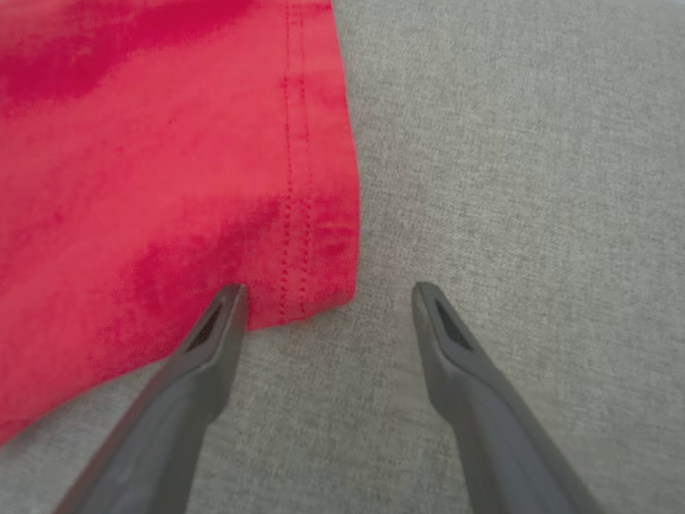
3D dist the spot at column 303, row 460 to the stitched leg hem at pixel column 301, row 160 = 77mm
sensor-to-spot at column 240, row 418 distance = 100mm
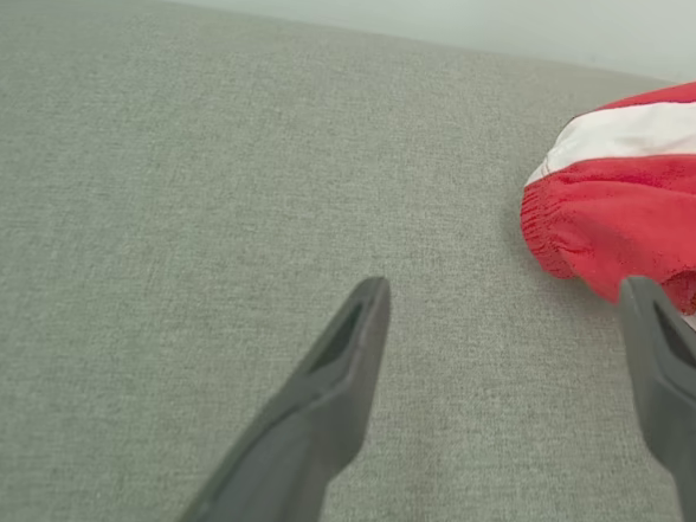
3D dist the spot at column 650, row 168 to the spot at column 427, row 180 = 110mm
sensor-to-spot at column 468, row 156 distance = 300mm
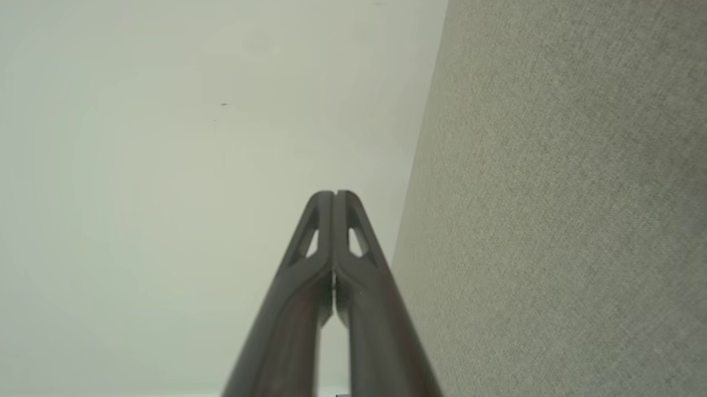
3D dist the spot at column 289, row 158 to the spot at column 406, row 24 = 262mm
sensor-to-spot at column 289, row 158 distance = 642mm
